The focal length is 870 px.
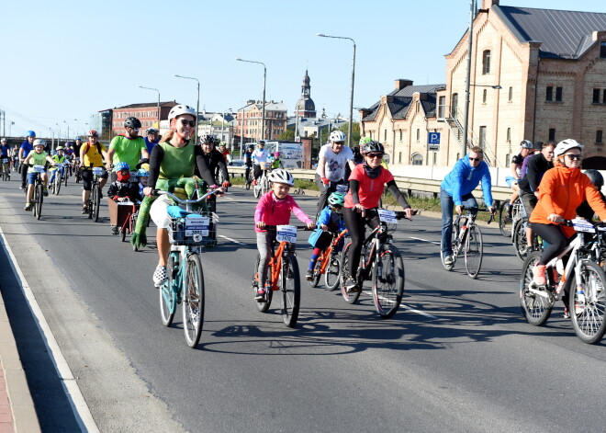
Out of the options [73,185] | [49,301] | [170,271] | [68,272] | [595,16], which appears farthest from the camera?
[595,16]

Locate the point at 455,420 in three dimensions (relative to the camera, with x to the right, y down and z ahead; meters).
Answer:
(0.92, 1.23, 5.28)

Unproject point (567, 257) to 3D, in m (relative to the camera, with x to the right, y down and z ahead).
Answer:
(2.44, 0.38, 8.05)

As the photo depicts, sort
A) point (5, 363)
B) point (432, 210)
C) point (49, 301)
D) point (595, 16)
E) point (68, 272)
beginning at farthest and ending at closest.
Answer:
point (595, 16)
point (432, 210)
point (68, 272)
point (49, 301)
point (5, 363)

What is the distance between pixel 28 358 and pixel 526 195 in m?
8.66

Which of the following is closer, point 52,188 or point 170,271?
point 170,271

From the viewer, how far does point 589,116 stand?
202 feet

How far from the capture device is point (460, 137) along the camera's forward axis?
68.5 meters

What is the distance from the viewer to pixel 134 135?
15.4 metres

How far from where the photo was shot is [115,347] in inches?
279

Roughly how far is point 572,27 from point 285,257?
62.0 metres

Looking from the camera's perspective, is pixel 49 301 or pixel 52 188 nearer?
pixel 49 301

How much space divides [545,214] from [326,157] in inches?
208

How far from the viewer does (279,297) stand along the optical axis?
31.9ft

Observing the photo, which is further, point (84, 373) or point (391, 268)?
point (391, 268)

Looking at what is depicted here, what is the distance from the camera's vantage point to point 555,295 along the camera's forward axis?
26.3 feet

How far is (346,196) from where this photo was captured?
31.1 ft

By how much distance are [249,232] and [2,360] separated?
1201 cm

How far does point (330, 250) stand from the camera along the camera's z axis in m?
9.97

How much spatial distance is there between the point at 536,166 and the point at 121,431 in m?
7.92

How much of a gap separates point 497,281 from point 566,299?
350 cm

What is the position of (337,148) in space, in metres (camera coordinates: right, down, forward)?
(0.51, -1.01, 12.96)

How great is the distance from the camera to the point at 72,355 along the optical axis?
22.2ft
